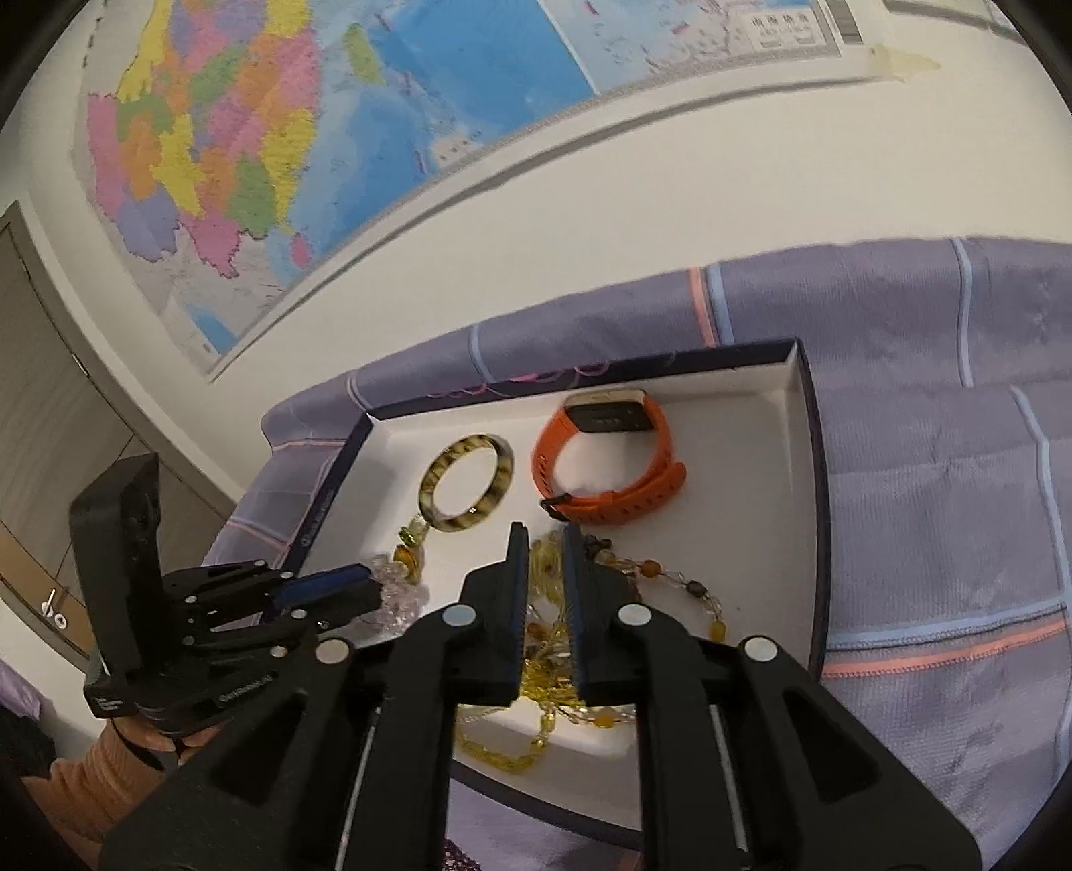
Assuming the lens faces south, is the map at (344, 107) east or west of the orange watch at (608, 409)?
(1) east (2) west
1
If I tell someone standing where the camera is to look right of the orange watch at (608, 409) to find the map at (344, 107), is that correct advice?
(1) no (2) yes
1
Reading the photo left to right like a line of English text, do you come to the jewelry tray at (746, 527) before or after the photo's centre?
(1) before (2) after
2
